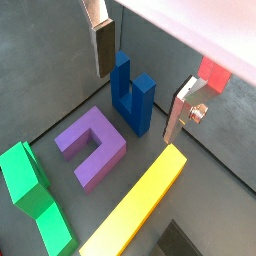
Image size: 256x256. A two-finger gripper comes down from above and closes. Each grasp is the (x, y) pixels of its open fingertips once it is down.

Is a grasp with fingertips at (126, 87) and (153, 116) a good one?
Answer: Yes

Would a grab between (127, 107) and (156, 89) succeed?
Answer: Yes

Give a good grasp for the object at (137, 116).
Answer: [[120, 105], [164, 93]]

